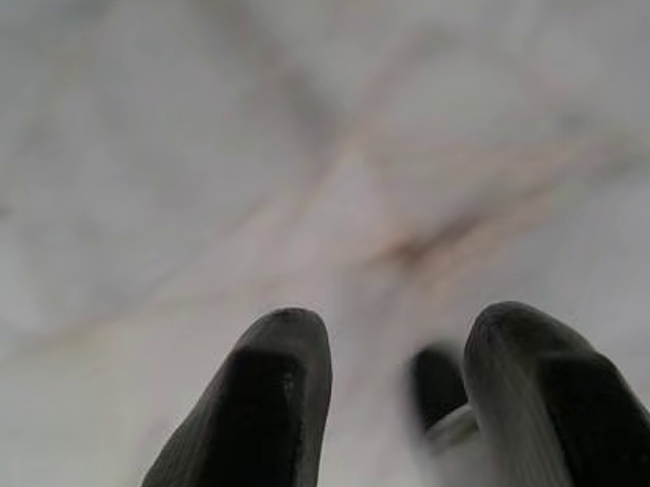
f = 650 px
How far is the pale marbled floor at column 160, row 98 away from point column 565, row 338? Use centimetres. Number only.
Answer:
75.0
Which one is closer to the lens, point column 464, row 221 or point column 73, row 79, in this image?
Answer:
point column 464, row 221
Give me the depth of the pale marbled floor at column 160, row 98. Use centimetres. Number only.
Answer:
77.9
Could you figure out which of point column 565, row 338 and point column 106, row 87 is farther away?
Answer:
point column 106, row 87
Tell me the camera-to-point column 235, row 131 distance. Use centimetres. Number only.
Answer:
75.3
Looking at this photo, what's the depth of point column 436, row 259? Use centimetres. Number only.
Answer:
65.6
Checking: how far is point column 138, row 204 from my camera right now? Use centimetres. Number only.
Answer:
75.9
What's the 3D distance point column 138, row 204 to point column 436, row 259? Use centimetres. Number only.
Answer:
34.9
